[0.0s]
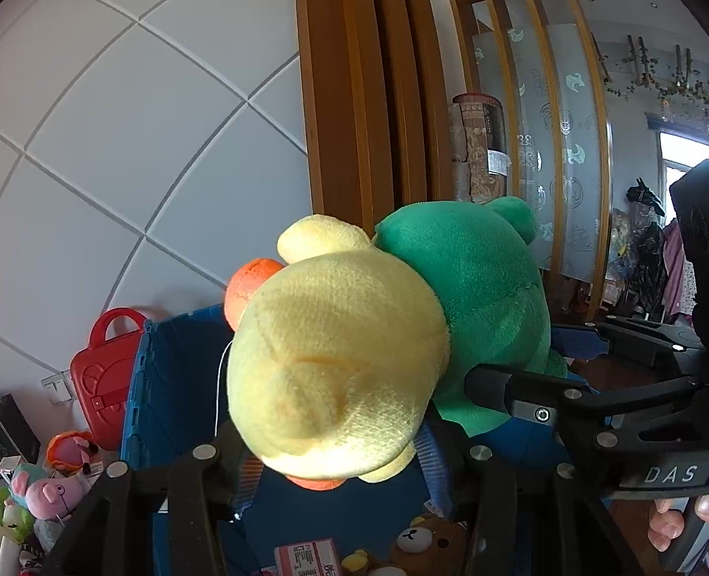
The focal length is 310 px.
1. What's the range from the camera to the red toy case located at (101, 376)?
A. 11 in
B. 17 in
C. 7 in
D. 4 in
B.
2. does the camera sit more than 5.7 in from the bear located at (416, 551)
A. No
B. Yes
B.
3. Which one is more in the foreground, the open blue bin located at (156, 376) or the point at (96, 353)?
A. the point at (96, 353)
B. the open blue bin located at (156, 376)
B.
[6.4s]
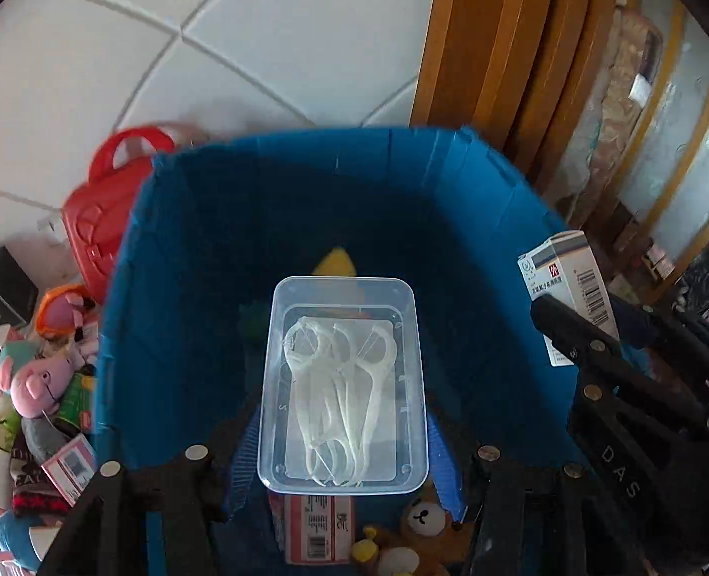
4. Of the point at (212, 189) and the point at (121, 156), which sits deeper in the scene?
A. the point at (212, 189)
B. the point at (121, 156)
B.
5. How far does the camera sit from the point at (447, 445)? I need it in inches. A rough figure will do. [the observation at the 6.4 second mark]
3 in.
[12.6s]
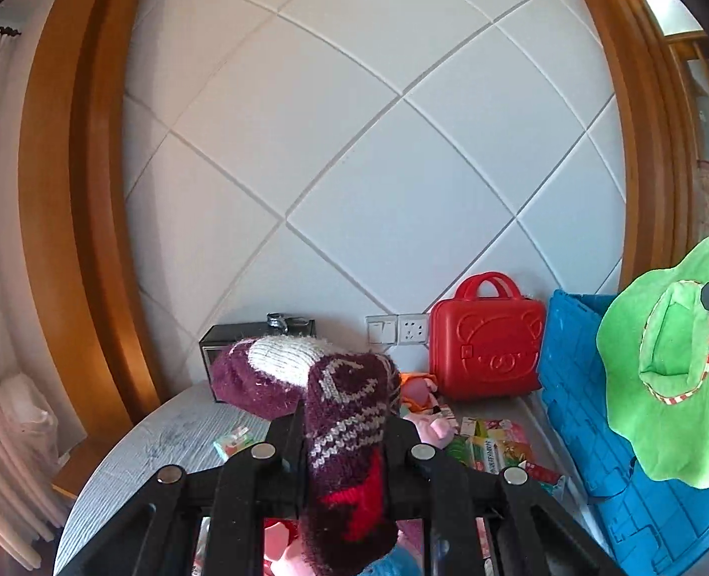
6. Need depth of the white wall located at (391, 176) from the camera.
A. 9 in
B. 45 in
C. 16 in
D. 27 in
D.
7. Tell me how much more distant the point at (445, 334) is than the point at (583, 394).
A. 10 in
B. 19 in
A.
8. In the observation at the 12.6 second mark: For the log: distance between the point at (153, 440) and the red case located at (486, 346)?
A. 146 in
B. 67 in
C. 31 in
C.
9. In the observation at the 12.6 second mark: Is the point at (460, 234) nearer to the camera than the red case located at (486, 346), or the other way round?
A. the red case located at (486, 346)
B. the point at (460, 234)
A.
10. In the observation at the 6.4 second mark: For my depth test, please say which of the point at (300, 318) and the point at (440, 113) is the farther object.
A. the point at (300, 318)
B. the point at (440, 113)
B.
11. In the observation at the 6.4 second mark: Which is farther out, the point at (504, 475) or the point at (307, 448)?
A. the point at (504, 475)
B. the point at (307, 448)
B.
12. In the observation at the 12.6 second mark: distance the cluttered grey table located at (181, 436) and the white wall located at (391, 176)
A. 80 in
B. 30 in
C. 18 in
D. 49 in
B.
